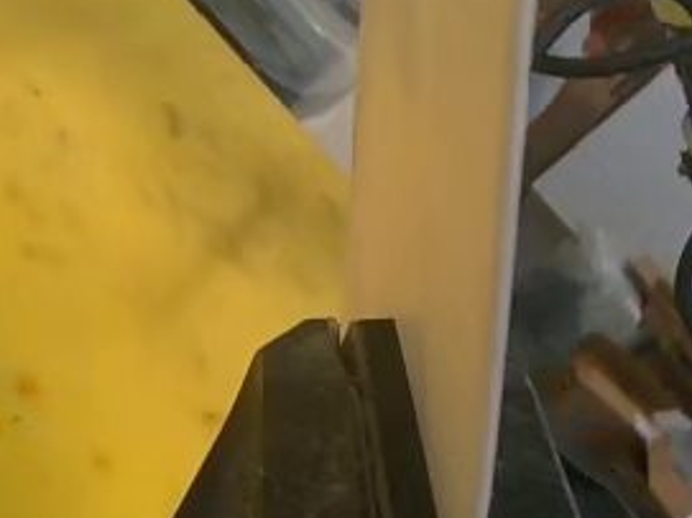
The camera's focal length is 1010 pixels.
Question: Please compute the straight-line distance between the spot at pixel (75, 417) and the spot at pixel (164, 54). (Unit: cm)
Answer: Roughly 20.5 centimeters.

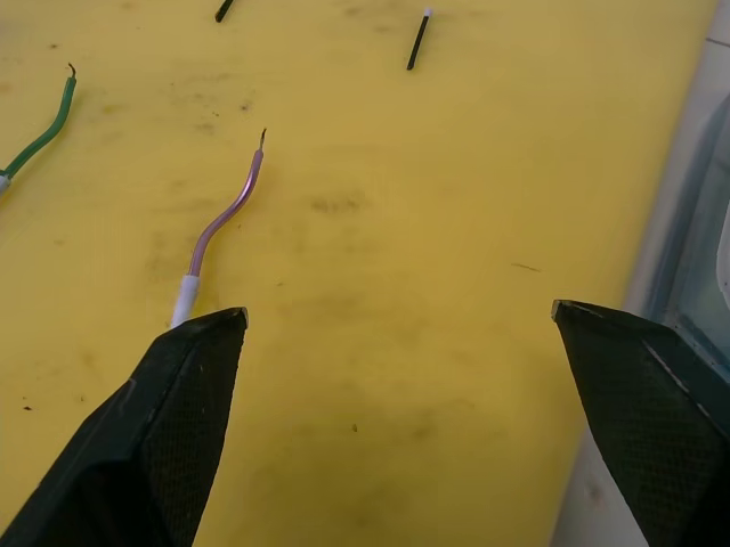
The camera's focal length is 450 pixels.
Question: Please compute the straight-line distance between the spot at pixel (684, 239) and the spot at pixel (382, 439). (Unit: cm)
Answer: Roughly 13.2 centimeters.

